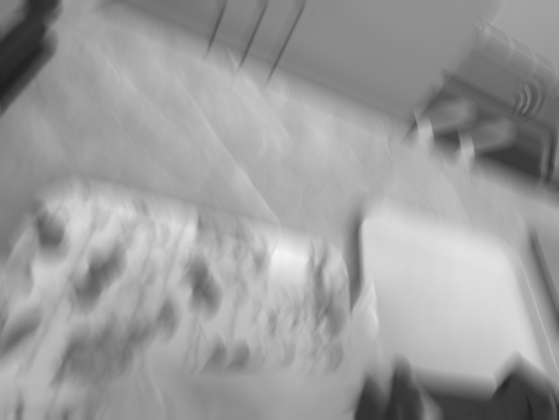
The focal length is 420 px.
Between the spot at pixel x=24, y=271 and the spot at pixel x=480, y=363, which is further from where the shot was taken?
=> the spot at pixel x=480, y=363
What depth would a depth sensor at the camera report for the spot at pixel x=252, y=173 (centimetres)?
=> 40.0 centimeters
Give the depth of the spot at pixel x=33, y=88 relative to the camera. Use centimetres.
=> 36.5 centimeters
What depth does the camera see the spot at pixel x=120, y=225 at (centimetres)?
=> 32.7 centimeters
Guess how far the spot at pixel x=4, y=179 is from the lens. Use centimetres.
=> 32.0 centimeters
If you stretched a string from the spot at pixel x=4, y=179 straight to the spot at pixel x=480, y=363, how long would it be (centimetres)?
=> 38.7 centimeters
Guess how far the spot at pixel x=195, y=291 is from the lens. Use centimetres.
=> 31.9 centimeters
